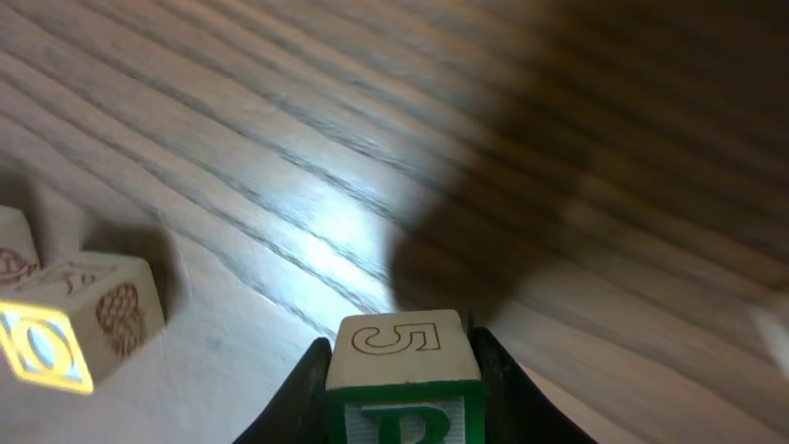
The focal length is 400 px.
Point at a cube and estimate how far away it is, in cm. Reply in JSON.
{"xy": [403, 382], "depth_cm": 7.1}
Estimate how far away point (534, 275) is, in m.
0.10
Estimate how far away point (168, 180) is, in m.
0.12
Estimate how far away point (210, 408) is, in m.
0.16
